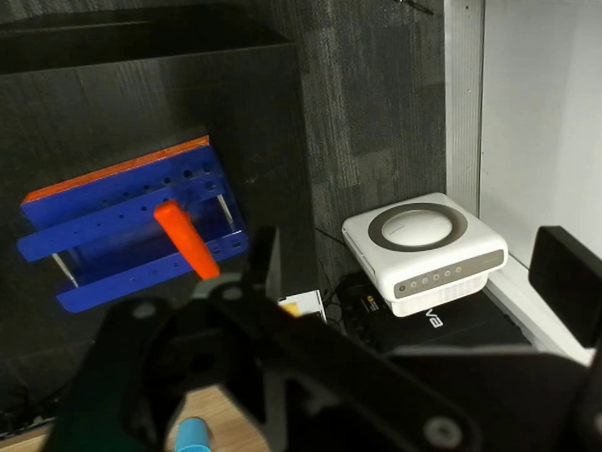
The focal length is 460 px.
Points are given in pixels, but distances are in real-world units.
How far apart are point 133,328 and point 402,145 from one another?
181.9 cm

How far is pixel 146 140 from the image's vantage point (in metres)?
0.50

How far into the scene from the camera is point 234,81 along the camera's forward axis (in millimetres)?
498

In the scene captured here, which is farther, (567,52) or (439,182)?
(439,182)

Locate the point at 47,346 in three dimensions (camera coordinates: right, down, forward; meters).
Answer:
(-0.304, 0.146, 0.577)

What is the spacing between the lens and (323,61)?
1.63 meters

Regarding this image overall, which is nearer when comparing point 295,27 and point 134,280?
point 134,280

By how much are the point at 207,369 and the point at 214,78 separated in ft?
1.42

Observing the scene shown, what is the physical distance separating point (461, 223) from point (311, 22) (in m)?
0.87

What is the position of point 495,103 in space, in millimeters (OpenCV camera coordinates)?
(746, -469, 1723)

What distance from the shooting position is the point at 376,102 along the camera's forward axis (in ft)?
5.69

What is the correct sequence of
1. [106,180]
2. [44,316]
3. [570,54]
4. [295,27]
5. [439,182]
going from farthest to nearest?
[439,182], [295,27], [570,54], [44,316], [106,180]

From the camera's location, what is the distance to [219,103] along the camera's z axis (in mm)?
504

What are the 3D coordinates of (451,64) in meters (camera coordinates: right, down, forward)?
(0.590, -0.632, 1.765)

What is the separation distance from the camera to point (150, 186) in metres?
0.48

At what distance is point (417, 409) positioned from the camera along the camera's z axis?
70 mm

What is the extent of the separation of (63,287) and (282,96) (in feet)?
1.08

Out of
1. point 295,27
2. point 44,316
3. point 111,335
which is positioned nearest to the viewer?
point 111,335

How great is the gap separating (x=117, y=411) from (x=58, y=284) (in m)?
0.53

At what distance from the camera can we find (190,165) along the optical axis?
0.48 m

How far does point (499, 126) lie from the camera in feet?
5.70

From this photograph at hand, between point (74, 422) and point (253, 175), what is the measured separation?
1.560 ft
